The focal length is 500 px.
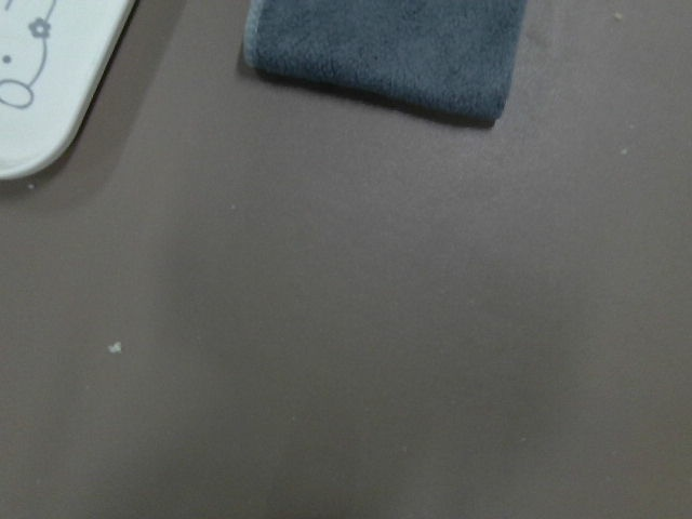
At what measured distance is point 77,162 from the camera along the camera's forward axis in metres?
0.23

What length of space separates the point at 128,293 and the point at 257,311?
0.192ft

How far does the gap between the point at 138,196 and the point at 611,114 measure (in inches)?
8.84

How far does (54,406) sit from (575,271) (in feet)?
0.79

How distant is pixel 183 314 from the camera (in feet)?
0.73

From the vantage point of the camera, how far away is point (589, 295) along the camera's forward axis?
0.748 feet

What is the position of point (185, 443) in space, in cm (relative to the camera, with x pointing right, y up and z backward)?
(-7.1, -8.1, -21.8)

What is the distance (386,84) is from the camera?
22.5 centimetres

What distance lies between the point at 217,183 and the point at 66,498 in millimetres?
152

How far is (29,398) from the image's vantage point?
0.22m

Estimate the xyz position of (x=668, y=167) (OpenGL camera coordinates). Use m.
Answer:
(0.152, 0.043, -0.235)

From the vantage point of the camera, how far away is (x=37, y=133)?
0.749ft

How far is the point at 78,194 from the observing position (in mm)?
228

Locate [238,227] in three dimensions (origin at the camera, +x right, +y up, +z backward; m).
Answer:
(-0.050, 0.014, -0.228)

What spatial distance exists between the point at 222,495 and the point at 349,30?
0.699ft

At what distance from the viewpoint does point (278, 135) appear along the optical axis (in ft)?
0.76

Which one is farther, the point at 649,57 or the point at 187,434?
the point at 649,57

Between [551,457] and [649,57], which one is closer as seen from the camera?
[551,457]

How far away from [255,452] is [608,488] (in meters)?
0.16

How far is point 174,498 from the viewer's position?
0.706 feet
